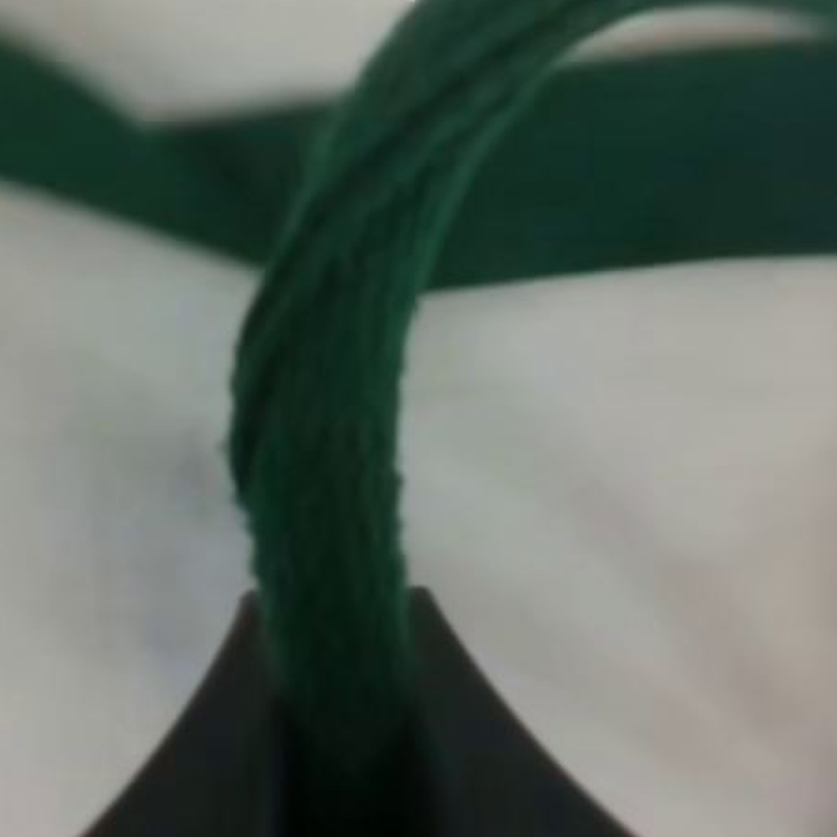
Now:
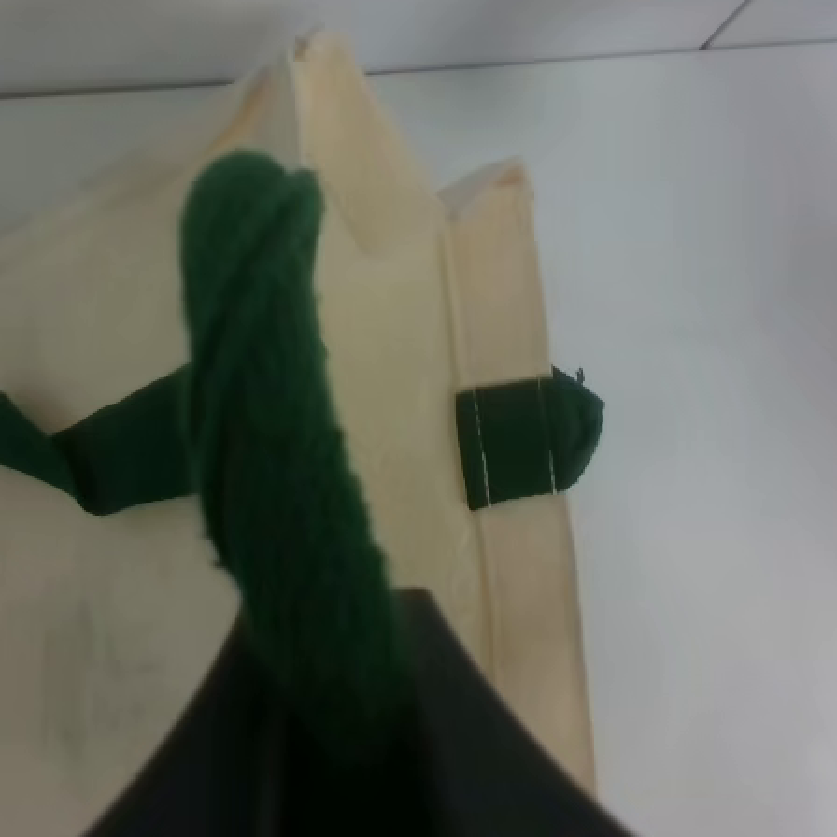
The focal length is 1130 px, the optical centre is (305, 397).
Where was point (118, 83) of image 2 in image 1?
out of view
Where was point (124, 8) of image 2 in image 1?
out of view
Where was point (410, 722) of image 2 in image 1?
on the gripper
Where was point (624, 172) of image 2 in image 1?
out of view
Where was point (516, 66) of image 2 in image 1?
out of view
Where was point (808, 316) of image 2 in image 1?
out of view
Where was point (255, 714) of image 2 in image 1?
on the gripper
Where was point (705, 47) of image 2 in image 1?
out of view
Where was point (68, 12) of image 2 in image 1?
out of view
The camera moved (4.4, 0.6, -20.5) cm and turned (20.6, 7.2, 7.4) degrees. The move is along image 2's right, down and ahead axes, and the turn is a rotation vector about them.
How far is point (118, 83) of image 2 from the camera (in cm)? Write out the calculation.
In image 1: out of view, so can't triangulate
Estimated depth ≈ 49.9 cm
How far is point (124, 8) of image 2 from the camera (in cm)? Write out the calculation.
In image 1: out of view, so can't triangulate
Estimated depth ≈ 44.2 cm
